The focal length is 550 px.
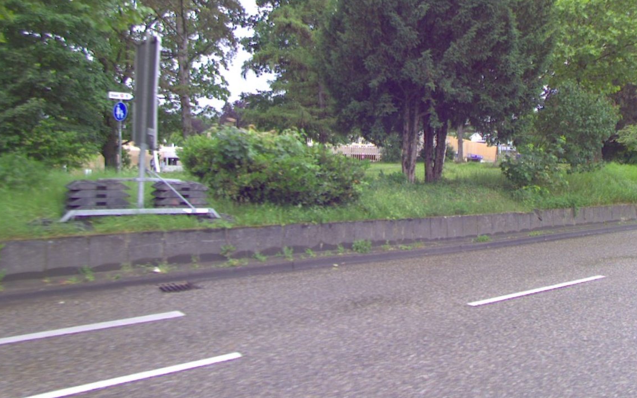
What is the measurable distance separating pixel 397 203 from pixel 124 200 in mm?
5248

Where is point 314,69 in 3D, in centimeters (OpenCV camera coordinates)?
(-11, -362, 1600)

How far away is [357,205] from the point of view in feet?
36.5

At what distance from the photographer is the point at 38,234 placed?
7.58 meters

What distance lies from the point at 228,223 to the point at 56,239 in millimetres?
2430

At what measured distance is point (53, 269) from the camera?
7.58m

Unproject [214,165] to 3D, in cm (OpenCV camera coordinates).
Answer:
(-184, -58, 1006)

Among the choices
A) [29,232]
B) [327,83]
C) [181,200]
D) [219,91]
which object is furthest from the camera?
[219,91]

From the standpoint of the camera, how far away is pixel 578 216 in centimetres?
1448

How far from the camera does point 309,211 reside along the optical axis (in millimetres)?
10232

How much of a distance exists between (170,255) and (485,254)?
5678 mm

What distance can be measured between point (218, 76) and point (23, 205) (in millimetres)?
39126

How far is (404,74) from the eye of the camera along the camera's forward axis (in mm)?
12324

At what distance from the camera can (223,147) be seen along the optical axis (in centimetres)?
983

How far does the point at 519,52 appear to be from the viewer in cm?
1289

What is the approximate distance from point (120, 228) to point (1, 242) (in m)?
1.44

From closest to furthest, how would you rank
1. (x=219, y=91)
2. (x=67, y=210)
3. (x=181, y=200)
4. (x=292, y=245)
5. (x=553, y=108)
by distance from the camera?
1. (x=67, y=210)
2. (x=181, y=200)
3. (x=292, y=245)
4. (x=553, y=108)
5. (x=219, y=91)

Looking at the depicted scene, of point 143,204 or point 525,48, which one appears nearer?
point 143,204

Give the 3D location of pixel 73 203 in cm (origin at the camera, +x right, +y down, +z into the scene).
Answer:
(-342, 5, 816)

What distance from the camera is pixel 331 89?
557 inches

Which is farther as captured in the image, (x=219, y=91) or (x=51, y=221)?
(x=219, y=91)

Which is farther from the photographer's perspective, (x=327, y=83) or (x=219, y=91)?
(x=219, y=91)

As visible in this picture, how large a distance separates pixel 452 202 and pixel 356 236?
3.24m
